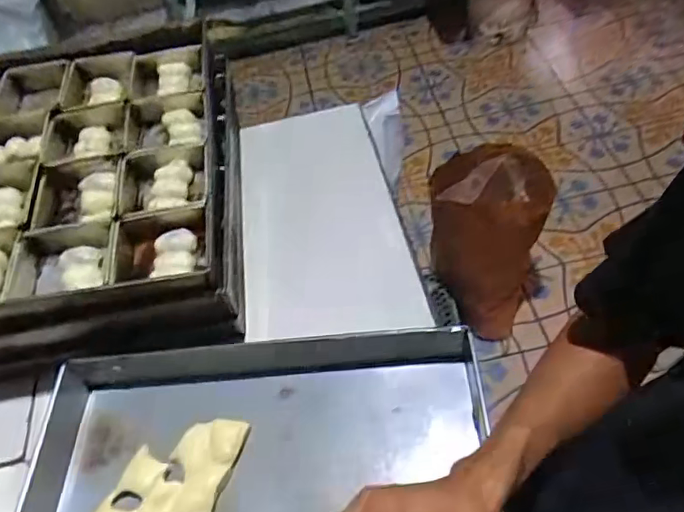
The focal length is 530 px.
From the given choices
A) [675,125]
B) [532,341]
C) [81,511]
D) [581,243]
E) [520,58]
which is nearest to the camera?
[81,511]

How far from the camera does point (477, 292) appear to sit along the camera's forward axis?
5.015 ft

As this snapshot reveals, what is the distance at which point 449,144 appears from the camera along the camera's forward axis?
82.28 inches

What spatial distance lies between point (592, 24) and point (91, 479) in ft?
8.476

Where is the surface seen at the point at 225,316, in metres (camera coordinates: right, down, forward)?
(-0.132, 0.068, 0.603)

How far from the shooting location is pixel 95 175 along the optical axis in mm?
693

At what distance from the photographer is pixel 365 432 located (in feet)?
1.904

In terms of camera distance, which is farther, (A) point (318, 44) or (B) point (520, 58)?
(A) point (318, 44)

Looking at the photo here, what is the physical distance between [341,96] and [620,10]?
4.330ft

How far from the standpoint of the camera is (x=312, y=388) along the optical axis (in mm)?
607

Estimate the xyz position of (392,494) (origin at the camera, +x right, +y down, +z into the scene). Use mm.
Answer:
(34, 161, 359)

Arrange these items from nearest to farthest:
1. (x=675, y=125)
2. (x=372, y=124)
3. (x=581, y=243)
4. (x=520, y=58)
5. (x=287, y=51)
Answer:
(x=372, y=124) → (x=581, y=243) → (x=675, y=125) → (x=520, y=58) → (x=287, y=51)

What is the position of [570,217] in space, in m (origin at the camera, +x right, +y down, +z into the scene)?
(0.763, -0.130, 1.778)

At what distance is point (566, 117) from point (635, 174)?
361 mm

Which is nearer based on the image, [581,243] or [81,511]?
[81,511]

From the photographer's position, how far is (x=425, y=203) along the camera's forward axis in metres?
1.880

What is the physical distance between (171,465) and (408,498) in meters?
0.318

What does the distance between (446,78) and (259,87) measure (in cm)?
85.7

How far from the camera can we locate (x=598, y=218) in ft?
5.795

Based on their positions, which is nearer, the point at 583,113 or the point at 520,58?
the point at 583,113

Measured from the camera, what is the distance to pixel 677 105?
79.77 inches

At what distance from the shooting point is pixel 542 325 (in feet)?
5.111

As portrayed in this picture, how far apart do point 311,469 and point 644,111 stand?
2.063 meters
